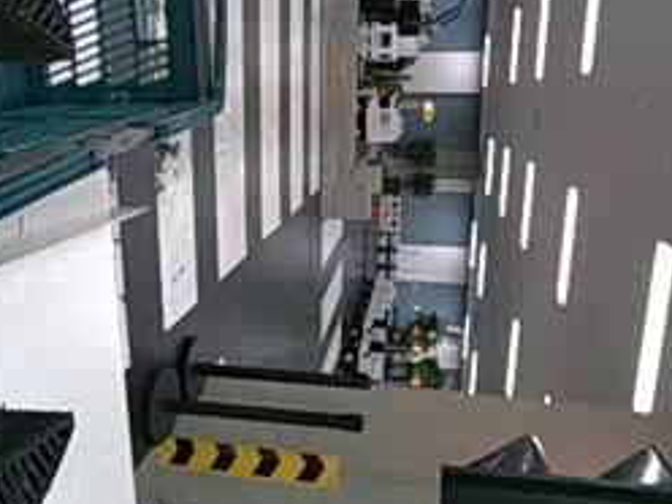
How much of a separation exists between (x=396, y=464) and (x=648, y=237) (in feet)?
9.117

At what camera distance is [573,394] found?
18.963 ft

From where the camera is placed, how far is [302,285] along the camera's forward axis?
583.2cm

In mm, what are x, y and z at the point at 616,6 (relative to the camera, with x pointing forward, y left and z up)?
(5172, -2416, 2129)

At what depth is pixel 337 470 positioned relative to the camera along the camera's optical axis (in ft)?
8.039

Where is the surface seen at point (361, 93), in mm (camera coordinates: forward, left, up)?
(8873, -372, 2402)

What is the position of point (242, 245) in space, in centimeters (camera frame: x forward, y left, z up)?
(368.6, 59.6, 4.4)

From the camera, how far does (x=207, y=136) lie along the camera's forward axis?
9.677 ft

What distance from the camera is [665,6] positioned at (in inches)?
164.08

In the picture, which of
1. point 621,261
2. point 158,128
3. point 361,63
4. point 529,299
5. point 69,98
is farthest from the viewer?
point 361,63

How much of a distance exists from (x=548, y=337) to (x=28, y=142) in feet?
23.295

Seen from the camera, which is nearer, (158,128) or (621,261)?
(158,128)

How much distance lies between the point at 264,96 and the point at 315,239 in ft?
8.638

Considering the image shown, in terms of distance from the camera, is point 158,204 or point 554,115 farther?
point 554,115

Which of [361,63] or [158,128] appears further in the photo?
[361,63]

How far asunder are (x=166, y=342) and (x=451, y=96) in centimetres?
1022.1

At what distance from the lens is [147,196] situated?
231.6cm

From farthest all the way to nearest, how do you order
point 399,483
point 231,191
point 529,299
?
point 529,299
point 231,191
point 399,483

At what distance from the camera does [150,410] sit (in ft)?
7.877

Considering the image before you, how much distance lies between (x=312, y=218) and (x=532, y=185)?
3.527 meters

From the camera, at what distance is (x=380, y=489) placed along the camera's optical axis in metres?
2.436

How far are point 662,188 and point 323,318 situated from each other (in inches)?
167.25

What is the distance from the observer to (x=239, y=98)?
3462 millimetres
